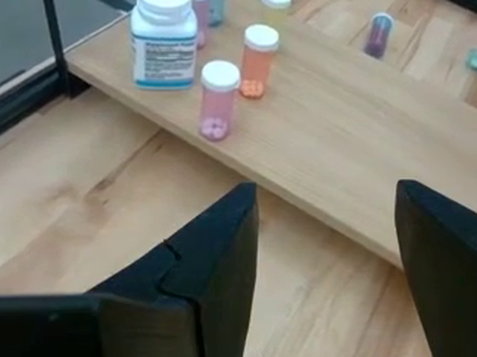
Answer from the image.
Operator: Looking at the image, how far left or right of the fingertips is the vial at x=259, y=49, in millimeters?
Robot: 29 mm left, approximately.
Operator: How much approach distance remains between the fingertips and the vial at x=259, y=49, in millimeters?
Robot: 268 mm ahead.
